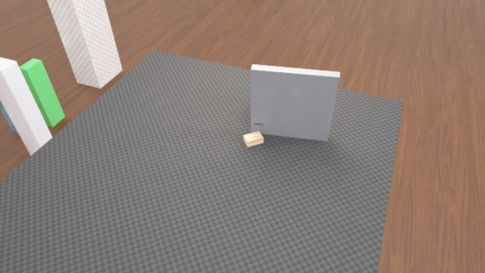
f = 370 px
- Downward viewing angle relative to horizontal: 42 deg
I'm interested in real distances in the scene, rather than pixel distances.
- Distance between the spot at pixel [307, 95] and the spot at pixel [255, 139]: 173 mm
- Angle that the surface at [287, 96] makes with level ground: 90 deg
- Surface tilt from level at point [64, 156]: 0 deg
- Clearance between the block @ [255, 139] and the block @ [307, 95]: 10 mm
